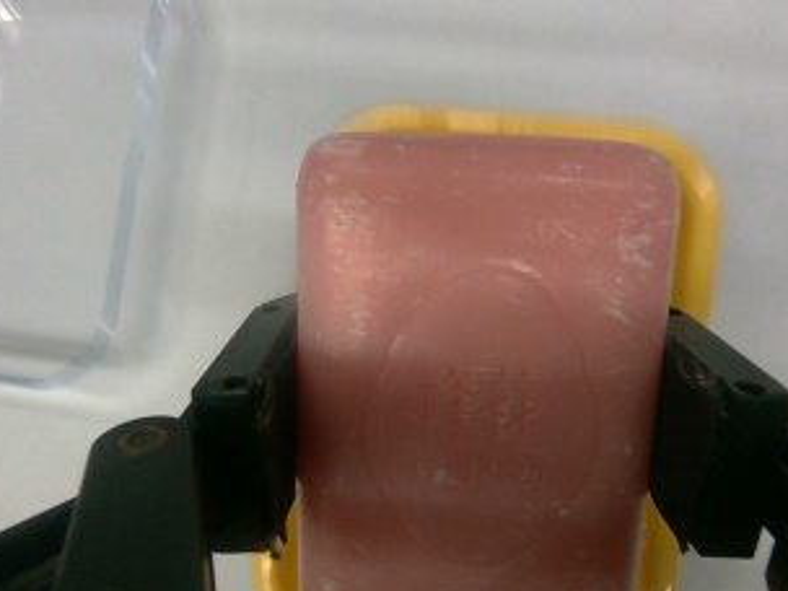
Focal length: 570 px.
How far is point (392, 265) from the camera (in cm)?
6.8
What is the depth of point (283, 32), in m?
0.185
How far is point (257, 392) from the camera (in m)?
0.067
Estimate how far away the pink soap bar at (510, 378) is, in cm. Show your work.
Actual size ≈ 4.6 cm
Edges: (301, 378), (657, 378)
Size in pixels = 657 - 301 = 356 px
Depth = focal length × actual size / size in pixels = 570 × 4.6 / 356 = 7.4 cm
